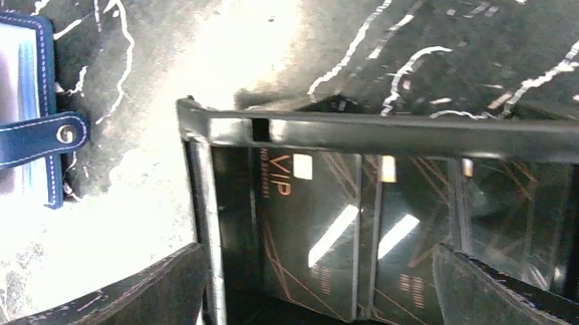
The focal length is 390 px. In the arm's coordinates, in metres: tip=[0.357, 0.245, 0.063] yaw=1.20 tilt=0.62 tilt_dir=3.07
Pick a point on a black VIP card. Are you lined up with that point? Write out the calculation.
Black VIP card: pixel (308, 189)
Spot straight below the gripper: (335, 226)
Error right in the picture ≈ -0.014 m
Error up in the picture ≈ 0.016 m
Picture right, in the arm's axes = (cos(yaw), sin(yaw)) = (cos(1.20), sin(1.20)) = (0.362, 0.932)
Picture up, in the arm's axes = (-sin(yaw), cos(yaw)) = (-0.932, 0.362)
Move = error right · picture right + error up · picture up = -0.014 · (0.362, 0.932) + 0.016 · (-0.932, 0.362) = (-0.020, -0.007) m
Target = tip + move = (0.357, 0.245) + (-0.020, -0.007) = (0.337, 0.238) m
Distance to move = √((-0.020)² + (-0.007)²) = 0.021 m
Lined up (within 0.02 m)? 0.021 ≥ 0.02, so no
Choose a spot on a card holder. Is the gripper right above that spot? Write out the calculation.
Card holder: pixel (36, 133)
Spot straight below the gripper: (335, 226)
Error right in the picture ≈ -0.147 m
Error up in the picture ≈ 0.042 m
Picture right, in the arm's axes = (cos(yaw), sin(yaw)) = (cos(1.20), sin(1.20)) = (0.362, 0.932)
Picture up, in the arm's axes = (-sin(yaw), cos(yaw)) = (-0.932, 0.362)
Move = error right · picture right + error up · picture up = -0.147 · (0.362, 0.932) + 0.042 · (-0.932, 0.362) = (-0.092, -0.122) m
Target = tip + move = (0.357, 0.245) + (-0.092, -0.122) = (0.265, 0.123) m
Distance to move = √((-0.092)² + (-0.122)²) = 0.153 m
Lined up (within 0.02 m)? 0.153 ≥ 0.02, so no
